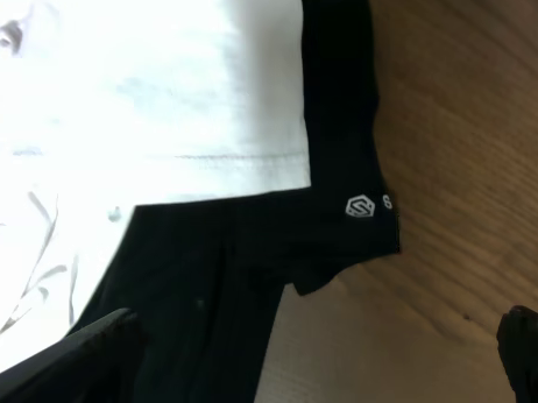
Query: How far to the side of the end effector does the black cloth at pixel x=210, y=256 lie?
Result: My estimate is 6.7 cm to the left.
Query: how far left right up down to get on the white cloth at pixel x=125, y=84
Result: 10.7 cm to the left and 3.6 cm up should do it.
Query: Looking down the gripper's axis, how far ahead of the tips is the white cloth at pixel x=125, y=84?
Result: About 13.8 cm.
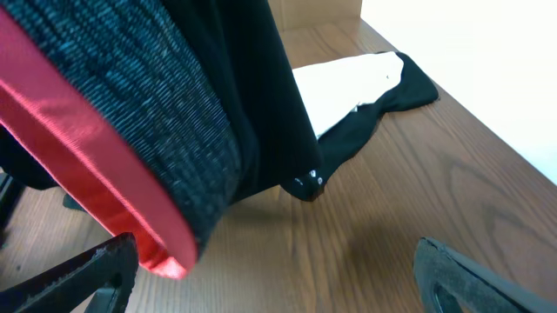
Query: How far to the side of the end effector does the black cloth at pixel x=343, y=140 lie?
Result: My estimate is 10.1 cm to the right.
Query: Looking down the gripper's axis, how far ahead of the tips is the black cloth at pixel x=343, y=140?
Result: About 33.2 cm.
